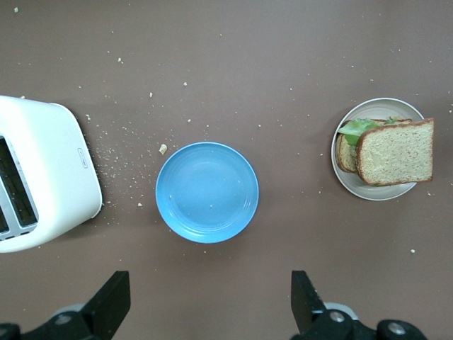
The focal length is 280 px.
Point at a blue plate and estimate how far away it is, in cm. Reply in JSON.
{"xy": [207, 185], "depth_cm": 54.2}
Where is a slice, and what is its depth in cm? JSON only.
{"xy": [393, 154], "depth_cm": 48.9}
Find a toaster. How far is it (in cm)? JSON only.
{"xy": [51, 194], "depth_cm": 38.9}
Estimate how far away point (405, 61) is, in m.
0.527
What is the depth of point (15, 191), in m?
0.388
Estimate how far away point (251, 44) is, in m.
0.515
